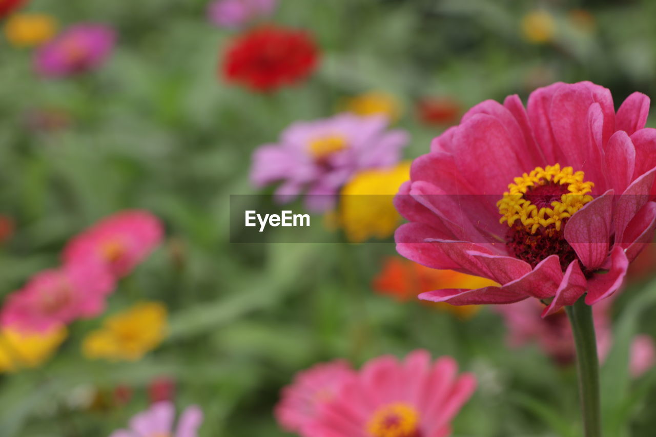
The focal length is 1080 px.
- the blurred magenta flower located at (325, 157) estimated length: 0.07 m
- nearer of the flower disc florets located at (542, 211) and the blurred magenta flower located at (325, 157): the flower disc florets
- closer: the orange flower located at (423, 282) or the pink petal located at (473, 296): the pink petal
